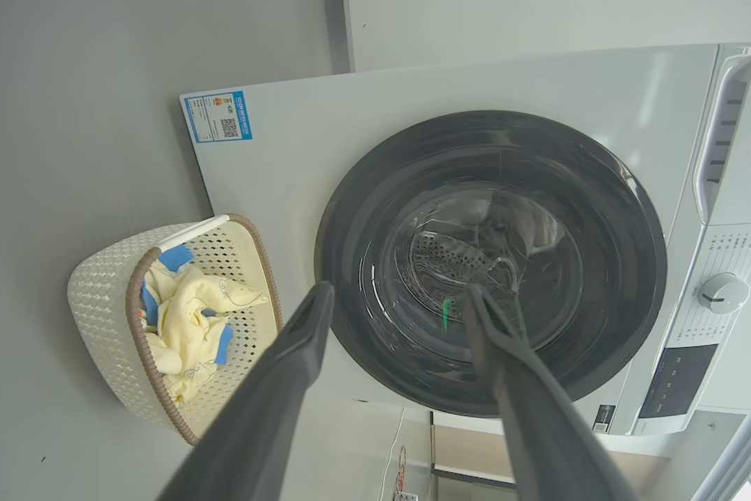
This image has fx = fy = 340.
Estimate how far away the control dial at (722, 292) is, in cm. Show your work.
Physical size ~ 5.7 cm
Endpoints: (710, 311), (734, 275)
Size in pixels = sqrt((734 - 710)**2 + (311 - 275)**2) = 43 px
Depth = focal length * physical size / size in pixels = 340 * 5.7 / 43 = 45.1 cm
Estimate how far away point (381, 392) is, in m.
0.651
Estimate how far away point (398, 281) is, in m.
0.576
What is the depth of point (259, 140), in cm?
49.4
